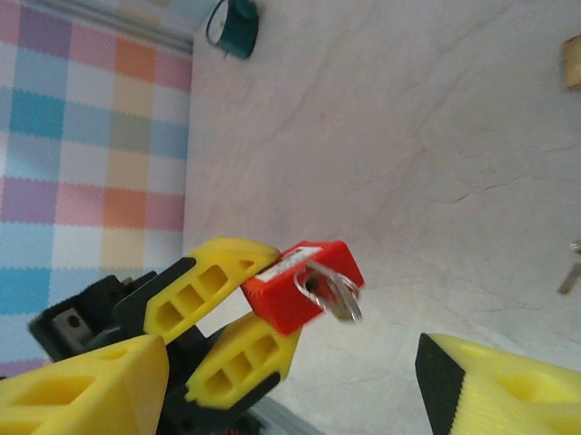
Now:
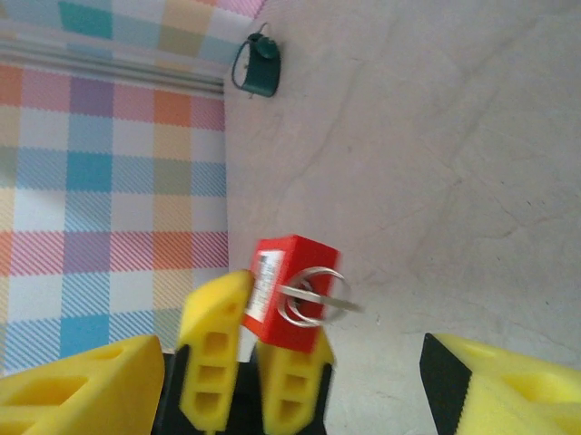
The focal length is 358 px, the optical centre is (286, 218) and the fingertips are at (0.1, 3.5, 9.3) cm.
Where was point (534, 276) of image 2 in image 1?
[478, 236]
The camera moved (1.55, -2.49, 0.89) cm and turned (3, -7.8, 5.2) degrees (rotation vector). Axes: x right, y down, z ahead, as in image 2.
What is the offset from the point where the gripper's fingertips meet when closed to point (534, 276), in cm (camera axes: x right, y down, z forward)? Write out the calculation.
Match in image 1: (478, 236)
Lens distortion: small
With the camera's turn undone = (478, 236) rotated by (-3, 7.8, -5.2) degrees = (549, 236)
Parallax in y = 236 - 276 = -40 px
Pixels from centre = 236 - 218 = 18 px
Depth = (focal length * move down - pixels from centre * move ahead) / parallax = (358 * (-2.49) - 18 * 0.89) / (-40) = (-891.42 - 16.02) / (-40) = -907.44 / (-40) = 22.7 cm
Right of the camera: about 15.9 cm
Down from the camera: about 3.7 cm
Offset = (right, down, depth) - fingertips = (15.9, 3.7, 22.7) - (0.1, 3.5, 9.3) = (15.8, 0.2, 13.4) cm
Between the fingers? no
